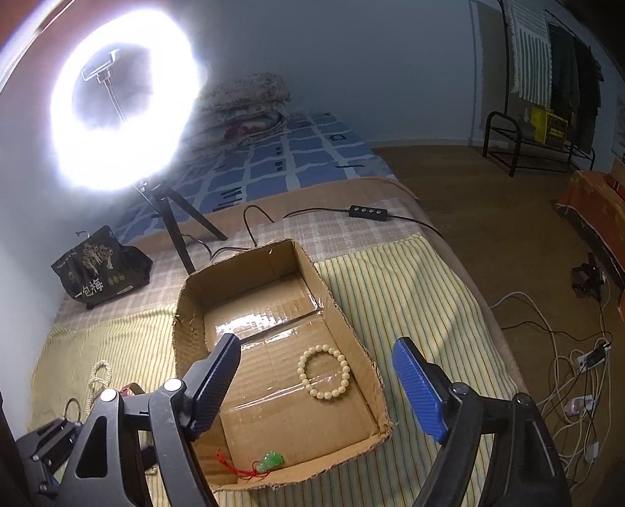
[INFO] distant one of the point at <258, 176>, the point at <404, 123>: the point at <404, 123>
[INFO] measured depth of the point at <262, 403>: 22.1 cm
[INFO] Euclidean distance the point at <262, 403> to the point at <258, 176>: 63.2 cm
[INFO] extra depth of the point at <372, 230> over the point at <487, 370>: 20.6 cm
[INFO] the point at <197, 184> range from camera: 76.8 cm
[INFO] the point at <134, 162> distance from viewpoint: 28.6 cm
